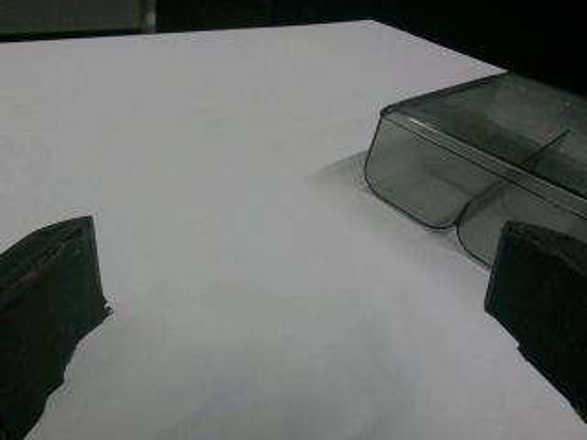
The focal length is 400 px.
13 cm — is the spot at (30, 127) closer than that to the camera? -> Nope.
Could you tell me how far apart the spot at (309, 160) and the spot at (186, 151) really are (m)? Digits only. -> 0.078
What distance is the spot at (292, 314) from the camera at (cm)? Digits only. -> 16.1
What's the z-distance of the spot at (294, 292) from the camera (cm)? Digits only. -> 17.0
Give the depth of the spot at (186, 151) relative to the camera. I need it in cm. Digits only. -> 23.9
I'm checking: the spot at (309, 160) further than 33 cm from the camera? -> Nope.
